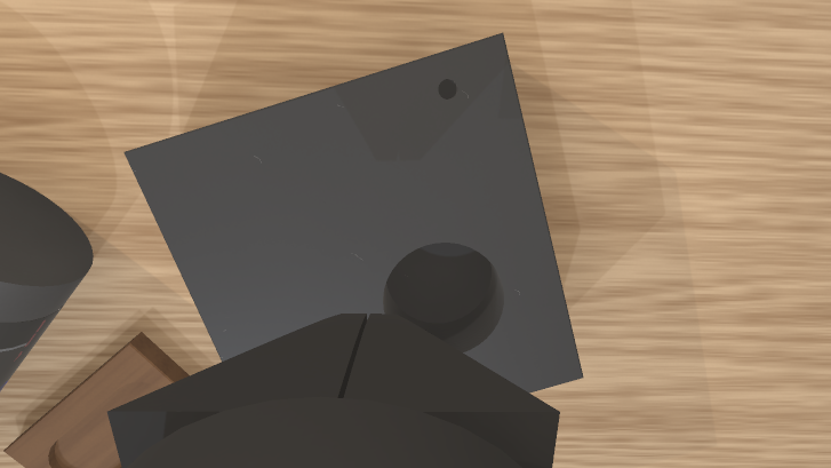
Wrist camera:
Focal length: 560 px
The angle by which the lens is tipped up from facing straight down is 14 deg.
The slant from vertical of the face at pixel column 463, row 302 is 90 deg.
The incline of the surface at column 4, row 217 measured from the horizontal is 90 deg.
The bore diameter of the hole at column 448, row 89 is 5 mm.
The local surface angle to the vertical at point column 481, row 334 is 1 deg.
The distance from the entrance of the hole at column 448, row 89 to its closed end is 3 mm.
